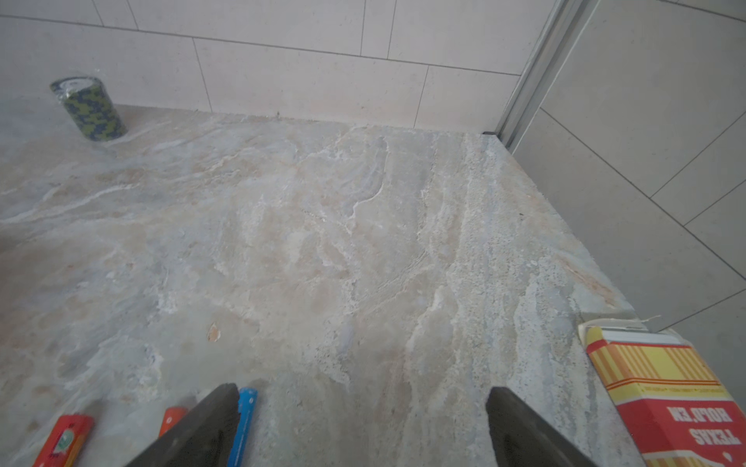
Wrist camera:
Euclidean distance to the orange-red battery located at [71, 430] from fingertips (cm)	15.2
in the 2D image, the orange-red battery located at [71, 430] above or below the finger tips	below
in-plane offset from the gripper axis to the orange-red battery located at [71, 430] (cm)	14.5 left and 4.5 down
